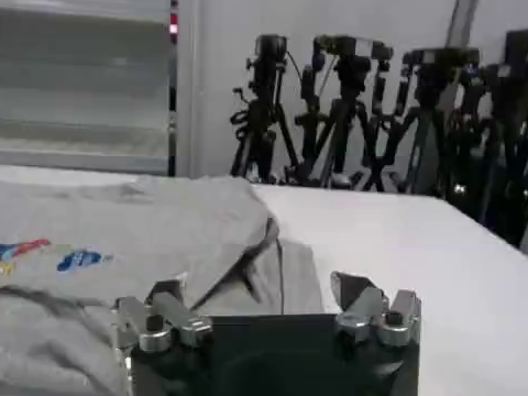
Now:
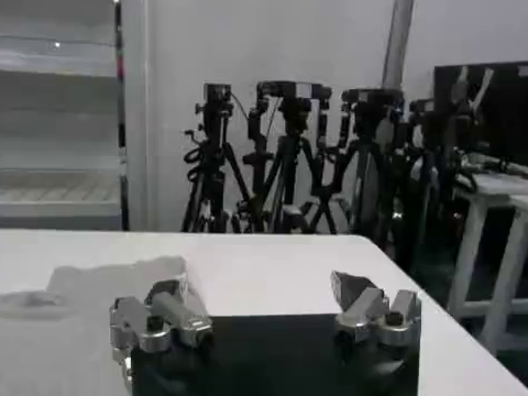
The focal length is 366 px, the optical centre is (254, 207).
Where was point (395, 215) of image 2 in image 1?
[457, 188]
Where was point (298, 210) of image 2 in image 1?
[348, 180]
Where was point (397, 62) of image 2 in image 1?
[465, 25]
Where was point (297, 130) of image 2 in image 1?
[353, 92]
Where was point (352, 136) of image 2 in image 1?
[411, 103]
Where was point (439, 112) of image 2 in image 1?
[514, 79]
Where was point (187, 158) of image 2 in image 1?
[234, 119]
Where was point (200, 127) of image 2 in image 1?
[250, 84]
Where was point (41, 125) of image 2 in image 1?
[88, 80]
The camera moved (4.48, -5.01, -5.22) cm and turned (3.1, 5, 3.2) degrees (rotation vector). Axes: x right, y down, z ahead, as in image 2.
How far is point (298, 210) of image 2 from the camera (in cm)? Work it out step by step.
In image 1: (348, 180)
Lens distortion: small
With the camera's turn undone = (348, 180) rotated by (-3.1, -5, -3.2) degrees = (313, 196)
Parallax in x = 313 - 298 = 15 px
Pixels from centre = 313 - 254 = 59 px
Depth = (focal length * move right - pixels from centre * move ahead) / parallax = (366 * 4.48 - 59 * (-5.22)) / 15 = (1639.68 - (-307.98)) / 15 = 1947.66 / 15 = 129.8 cm
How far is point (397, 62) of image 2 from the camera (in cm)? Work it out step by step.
In image 1: (465, 25)
Lens distortion: small
With the camera's turn undone = (465, 25) rotated by (-3.1, -5, -3.2) degrees = (411, 46)
Parallax in y = 46 - 62 = -16 px
Pixels from centre = 46 - 207 = -161 px
Depth = (focal length * move down - pixels from centre * move ahead) / parallax = (366 * (-5.01) - (-161) * (-5.22)) / (-16) = (-1833.66 - 840.42) / (-16) = -2674.08 / (-16) = 167.1 cm
